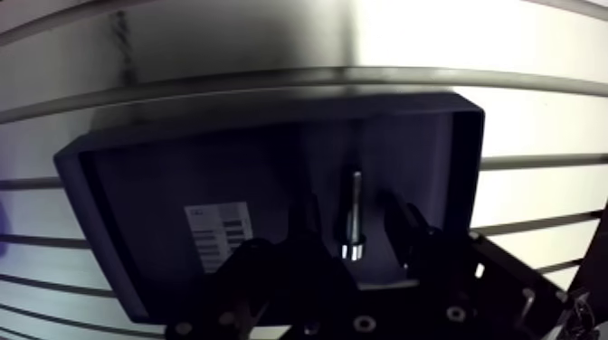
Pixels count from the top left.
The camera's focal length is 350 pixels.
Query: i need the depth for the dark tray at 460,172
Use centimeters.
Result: 16.5 cm
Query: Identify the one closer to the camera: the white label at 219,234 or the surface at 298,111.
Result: the surface at 298,111
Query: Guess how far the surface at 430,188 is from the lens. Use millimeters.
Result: 181 mm
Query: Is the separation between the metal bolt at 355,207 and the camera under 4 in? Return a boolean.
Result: false
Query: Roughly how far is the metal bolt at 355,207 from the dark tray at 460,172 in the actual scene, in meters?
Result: 0.059 m
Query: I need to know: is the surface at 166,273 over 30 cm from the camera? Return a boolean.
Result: false
